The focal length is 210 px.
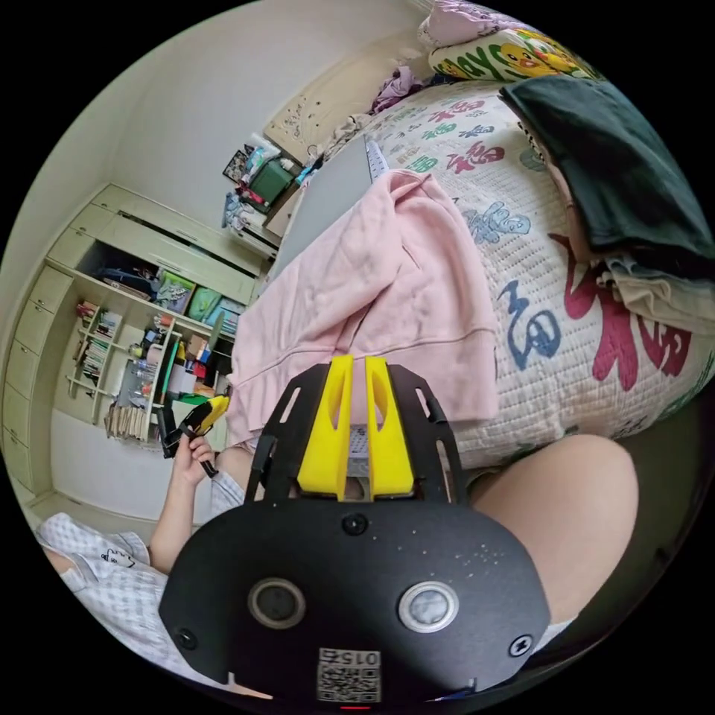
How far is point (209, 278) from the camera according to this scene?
6.799 ft

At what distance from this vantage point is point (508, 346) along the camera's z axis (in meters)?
0.172

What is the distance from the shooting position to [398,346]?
0.233 meters

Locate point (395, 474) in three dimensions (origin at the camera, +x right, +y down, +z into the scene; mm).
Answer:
(11, 35, 63)

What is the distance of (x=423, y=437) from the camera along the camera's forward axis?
2.90 inches

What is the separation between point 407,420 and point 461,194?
369 mm

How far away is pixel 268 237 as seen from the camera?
1.875 metres

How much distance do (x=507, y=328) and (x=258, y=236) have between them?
2479mm

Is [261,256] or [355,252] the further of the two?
[261,256]

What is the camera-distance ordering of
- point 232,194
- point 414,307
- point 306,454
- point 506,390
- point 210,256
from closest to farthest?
point 306,454 → point 506,390 → point 414,307 → point 232,194 → point 210,256

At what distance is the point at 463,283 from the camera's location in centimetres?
20.3

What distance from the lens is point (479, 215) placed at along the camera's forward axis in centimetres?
22.0

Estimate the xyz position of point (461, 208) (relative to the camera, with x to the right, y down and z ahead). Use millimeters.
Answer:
(151, -233, 243)

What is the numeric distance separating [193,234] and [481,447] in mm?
3292

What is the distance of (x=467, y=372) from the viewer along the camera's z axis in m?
0.175

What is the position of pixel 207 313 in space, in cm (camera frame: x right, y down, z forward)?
(-178.3, -60.7, 207.0)

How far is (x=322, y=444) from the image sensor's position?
7.2cm

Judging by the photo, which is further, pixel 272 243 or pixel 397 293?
pixel 272 243

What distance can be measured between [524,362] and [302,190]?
5.596 ft

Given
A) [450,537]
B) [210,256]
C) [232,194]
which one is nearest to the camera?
[450,537]

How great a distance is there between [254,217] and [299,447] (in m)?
2.481

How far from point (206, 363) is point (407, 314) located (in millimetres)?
2587

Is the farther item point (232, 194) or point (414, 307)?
point (232, 194)
